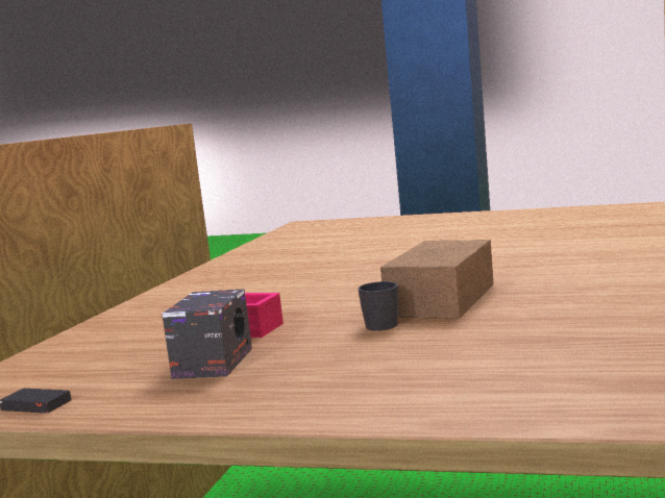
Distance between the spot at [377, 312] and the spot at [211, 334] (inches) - 7.9 inches
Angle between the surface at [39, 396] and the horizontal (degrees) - 1°
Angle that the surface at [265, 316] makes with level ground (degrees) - 90°
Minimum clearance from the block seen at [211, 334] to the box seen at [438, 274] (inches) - 6.8 inches
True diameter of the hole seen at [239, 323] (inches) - 1.4 inches
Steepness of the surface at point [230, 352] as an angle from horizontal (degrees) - 90°
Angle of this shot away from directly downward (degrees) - 80°
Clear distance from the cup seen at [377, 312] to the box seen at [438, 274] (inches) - 0.4 inches
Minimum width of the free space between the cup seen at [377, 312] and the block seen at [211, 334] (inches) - 5.1 inches
